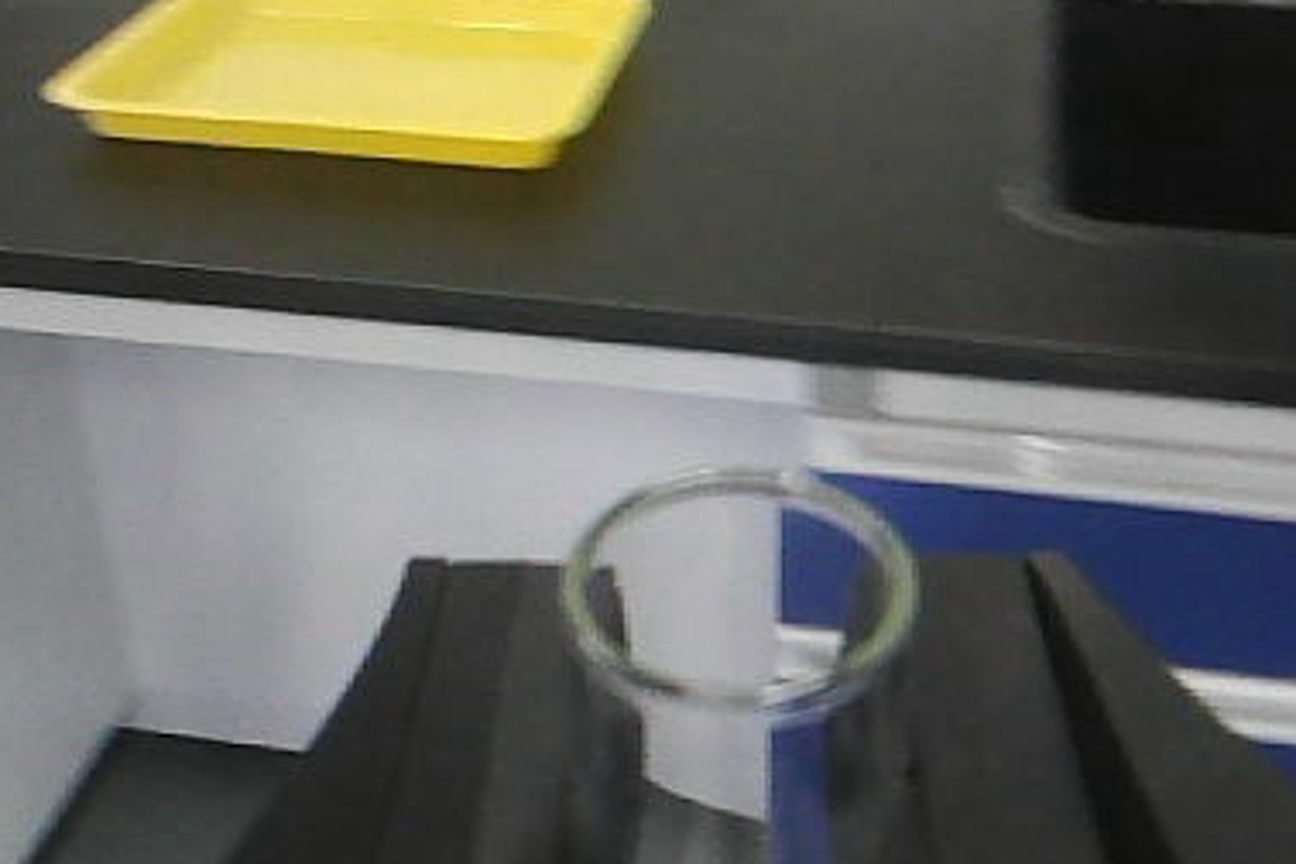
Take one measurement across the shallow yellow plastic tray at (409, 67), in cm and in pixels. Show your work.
Actual size ≈ 33.9 cm
Endpoints: (90, 48), (613, 80)
Apparent size = √((613 - 90)² + (80 - 48)²) = 524 px
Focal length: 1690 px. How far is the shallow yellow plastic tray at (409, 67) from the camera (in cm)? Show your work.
Depth = focal length × actual size / apparent size = 1690 × 33.9 / 524 = 109.3 cm
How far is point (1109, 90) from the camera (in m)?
1.325
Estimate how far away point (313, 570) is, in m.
1.487
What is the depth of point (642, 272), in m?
0.900
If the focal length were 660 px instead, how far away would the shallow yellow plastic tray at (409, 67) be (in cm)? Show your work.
Depth = focal length × actual size / apparent size = 660 × 33.9 / 524 = 42.7 cm
